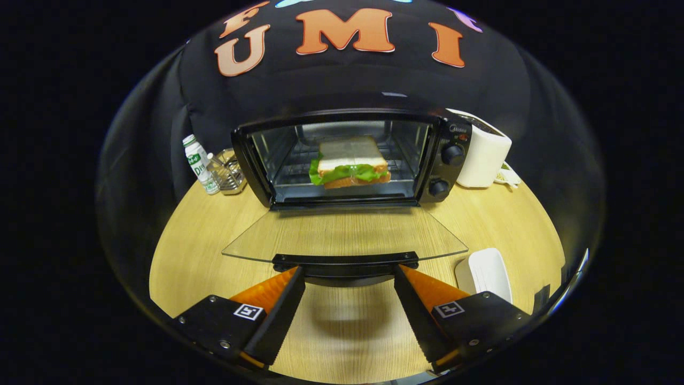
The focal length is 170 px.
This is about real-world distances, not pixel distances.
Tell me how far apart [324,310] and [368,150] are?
0.267m

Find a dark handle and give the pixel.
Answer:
(345, 261)

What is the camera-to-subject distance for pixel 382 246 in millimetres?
262

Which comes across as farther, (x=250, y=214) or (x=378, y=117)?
(x=250, y=214)

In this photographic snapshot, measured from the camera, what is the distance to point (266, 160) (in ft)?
0.788

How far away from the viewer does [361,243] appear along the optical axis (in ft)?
0.878

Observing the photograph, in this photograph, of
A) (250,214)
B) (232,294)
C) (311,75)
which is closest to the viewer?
(232,294)

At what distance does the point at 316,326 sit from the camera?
172 millimetres

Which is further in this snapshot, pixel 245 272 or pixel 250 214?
pixel 250 214

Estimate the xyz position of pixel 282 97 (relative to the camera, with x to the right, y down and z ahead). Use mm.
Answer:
(-243, -445, 519)

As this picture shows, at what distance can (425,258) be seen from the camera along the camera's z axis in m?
0.240

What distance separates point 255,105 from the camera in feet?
1.772

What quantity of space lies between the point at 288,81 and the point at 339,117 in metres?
0.527

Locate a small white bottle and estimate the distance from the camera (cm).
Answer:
(200, 163), 28.7 cm

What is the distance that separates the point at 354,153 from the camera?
237 mm

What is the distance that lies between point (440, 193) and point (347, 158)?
6.19 inches

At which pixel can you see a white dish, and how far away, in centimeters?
(485, 272), 15.9 centimeters

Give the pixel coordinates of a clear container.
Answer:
[228, 172]

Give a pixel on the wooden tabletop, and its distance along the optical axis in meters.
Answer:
[203,235], 0.278 meters

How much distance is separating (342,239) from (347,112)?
21.1 centimetres

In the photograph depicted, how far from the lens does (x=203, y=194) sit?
0.371 m

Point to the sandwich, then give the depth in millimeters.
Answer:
[351, 162], 220 millimeters

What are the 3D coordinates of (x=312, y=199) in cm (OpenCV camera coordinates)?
(-5.7, 0.0, 28.5)
